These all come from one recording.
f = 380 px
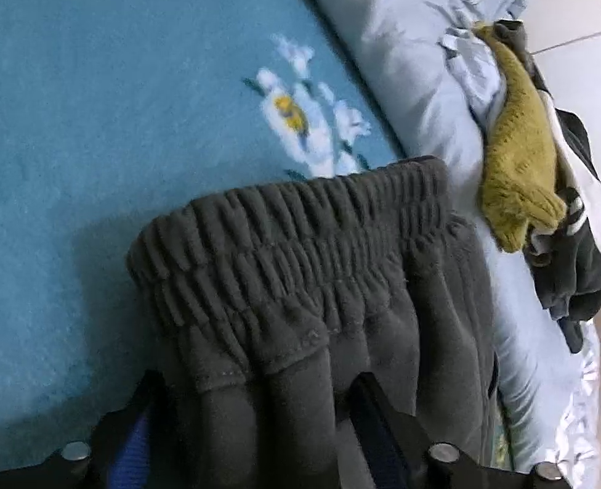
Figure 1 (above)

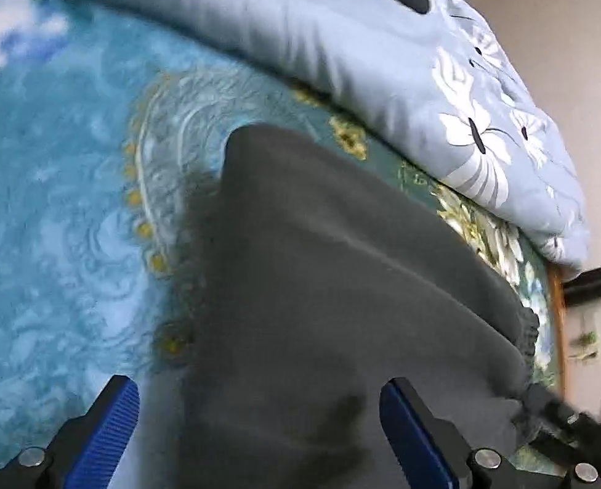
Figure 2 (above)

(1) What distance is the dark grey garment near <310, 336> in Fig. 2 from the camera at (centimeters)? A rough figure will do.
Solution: 14
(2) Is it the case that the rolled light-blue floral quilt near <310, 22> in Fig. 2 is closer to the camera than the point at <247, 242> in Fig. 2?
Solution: no
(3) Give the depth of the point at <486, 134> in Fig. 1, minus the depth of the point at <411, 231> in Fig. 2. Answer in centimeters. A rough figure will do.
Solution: 11
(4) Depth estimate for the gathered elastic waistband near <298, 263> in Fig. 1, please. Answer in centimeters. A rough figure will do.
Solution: 10
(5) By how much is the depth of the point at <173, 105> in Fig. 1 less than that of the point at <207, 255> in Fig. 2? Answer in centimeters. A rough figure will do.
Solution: 4
